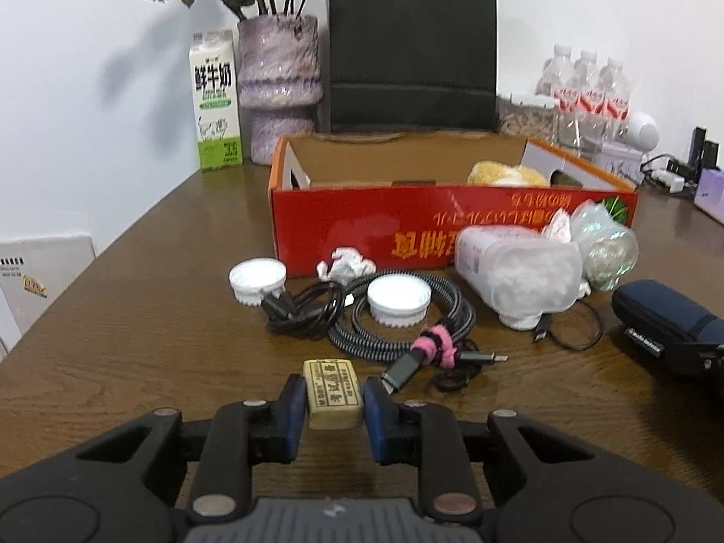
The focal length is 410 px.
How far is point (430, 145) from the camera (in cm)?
49.0
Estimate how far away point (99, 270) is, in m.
0.344
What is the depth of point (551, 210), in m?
0.298
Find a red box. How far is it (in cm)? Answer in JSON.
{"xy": [392, 197], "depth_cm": 28.5}
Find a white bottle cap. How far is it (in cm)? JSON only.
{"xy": [398, 299], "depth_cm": 25.9}
